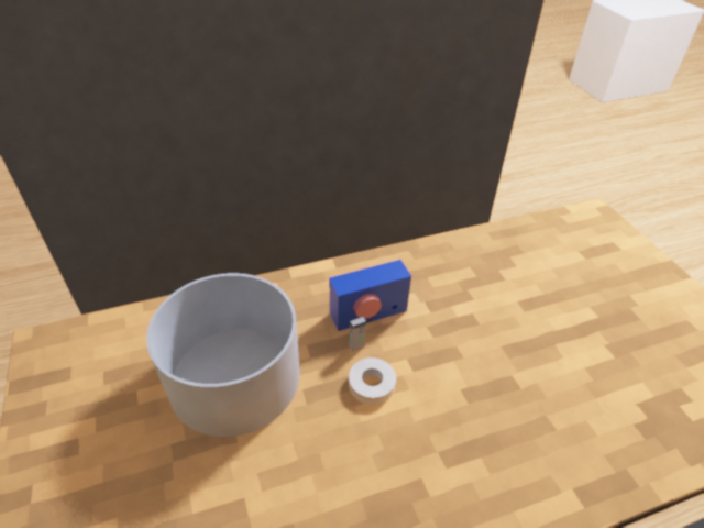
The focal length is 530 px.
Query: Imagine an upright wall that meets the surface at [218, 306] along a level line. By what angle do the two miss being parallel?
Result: 1 deg
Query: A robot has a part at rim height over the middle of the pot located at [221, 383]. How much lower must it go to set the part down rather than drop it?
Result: 12.0 cm
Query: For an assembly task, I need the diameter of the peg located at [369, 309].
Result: 4.2 cm
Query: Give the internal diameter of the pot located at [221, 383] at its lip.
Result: 18.7 cm
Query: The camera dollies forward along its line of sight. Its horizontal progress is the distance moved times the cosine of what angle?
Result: 43 deg
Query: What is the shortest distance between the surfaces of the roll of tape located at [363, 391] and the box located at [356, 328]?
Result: 3.3 cm
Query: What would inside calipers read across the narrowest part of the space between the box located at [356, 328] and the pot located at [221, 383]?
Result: 8.4 cm
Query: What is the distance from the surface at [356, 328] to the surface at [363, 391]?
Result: 9.4 cm
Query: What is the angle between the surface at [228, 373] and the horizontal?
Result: 0 deg
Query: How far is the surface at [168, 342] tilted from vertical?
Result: 1 deg
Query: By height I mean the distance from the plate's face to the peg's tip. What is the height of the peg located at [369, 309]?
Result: 1.2 cm
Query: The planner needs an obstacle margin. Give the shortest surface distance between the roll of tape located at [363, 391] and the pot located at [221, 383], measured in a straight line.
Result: 7.4 cm
